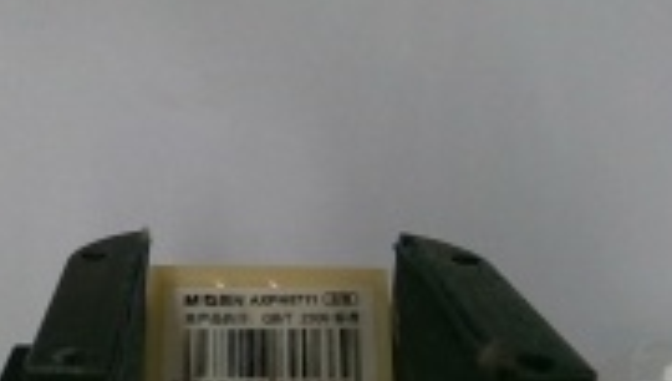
Input: What depth would a depth sensor at the camera report for the spot at pixel (270, 84)?
Output: 16.2 cm.
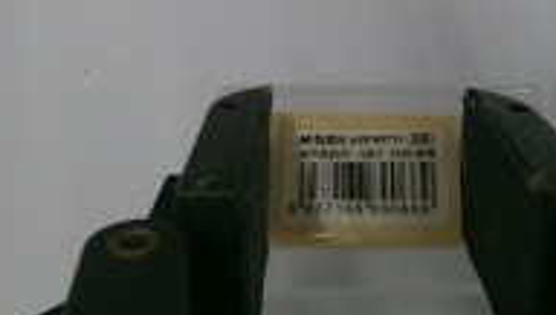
Input: What depth would a depth sensor at the camera report for the spot at pixel (111, 270)?
Output: 6.4 cm.
